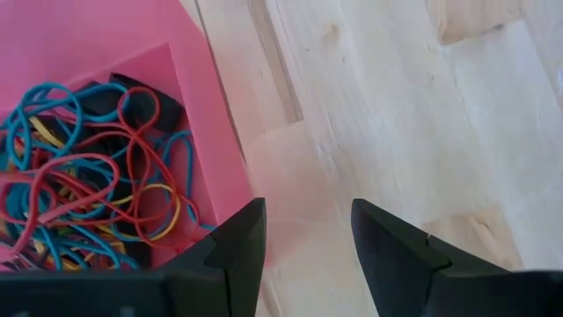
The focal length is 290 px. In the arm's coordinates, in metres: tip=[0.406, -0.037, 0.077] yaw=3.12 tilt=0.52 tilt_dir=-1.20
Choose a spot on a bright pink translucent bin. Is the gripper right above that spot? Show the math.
Bright pink translucent bin: pixel (73, 40)
Where the gripper would land: (324, 205)
Gap right in the picture ≈ -0.165 m
Gap up in the picture ≈ 0.111 m
Picture right, in the arm's axes = (cos(yaw), sin(yaw)) = (cos(3.12), sin(3.12)) = (-1.000, 0.022)
Picture up, in the arm's axes = (-sin(yaw), cos(yaw)) = (-0.022, -1.000)
Move = gap right × picture right + gap up × picture up = -0.165 × (-1.000, 0.022) + 0.111 × (-0.022, -1.000) = (0.163, -0.115) m
Goal = tip + move = (0.406, -0.037) + (0.163, -0.115) = (0.569, -0.152) m
Length of the move = √(0.163² + (-0.115)²) = 0.199 m
Lined up (within 0.02 m)? 0.199 ≥ 0.02, so no
